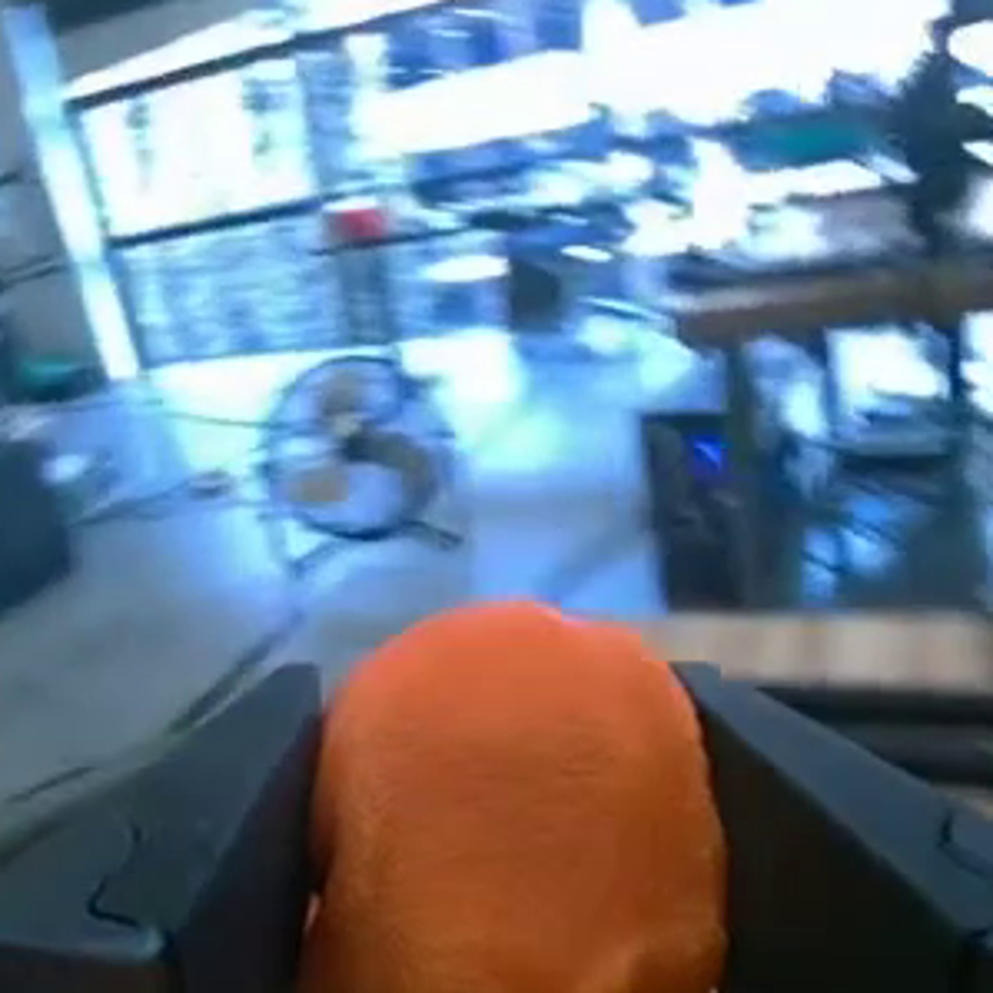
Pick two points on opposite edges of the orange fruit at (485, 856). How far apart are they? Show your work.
Real size ≈ 3.4 cm
Endpoints: (313, 856), (725, 856)
Apparent size = 725 - 313 = 412 px
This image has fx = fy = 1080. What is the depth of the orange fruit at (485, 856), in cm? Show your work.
Distance from the camera = focal length · real size / apparent size = 1080 · 3.4 / 412 = 8.9 cm
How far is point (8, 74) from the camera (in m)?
4.77
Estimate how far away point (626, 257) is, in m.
4.21
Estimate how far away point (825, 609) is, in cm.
219.7
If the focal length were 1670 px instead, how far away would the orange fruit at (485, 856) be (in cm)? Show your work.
Distance from the camera = focal length · real size / apparent size = 1670 · 3.4 / 412 = 13.8 cm
